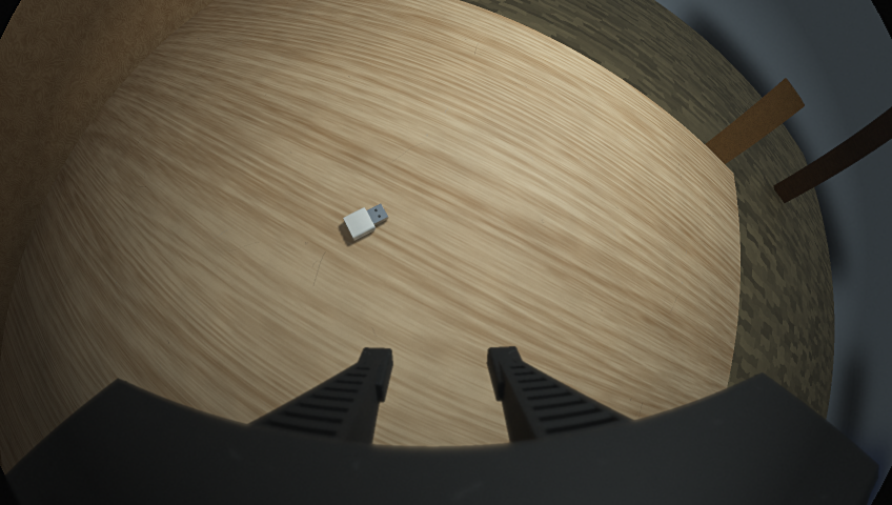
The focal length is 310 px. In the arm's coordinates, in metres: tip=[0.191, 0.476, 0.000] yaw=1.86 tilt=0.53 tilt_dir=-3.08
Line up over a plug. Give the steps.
Plug: at (365, 221)
Where the gripper would land: (421, 350)
Error right in the image: about -0.040 m
Error up in the image: about 0.087 m
Image right, in the arm's axes = (cos(yaw), sin(yaw)) = (cos(1.86), sin(1.86)) = (-0.285, 0.958)
Image up, in the arm's axes = (-sin(yaw), cos(yaw)) = (-0.958, -0.285)
Move = error right * image right + error up * image up = -0.040 * (-0.285, 0.958) + 0.087 * (-0.958, -0.285) = (-0.072, -0.063) m
New position = tip + move = (0.191, 0.476) + (-0.072, -0.063) = (0.119, 0.413) m
Distance to move = sqrt((-0.072)^2 + (-0.063)^2) = 0.096 m
Lined up already (within 0.02 m)? 0.096 >= 0.02, so no
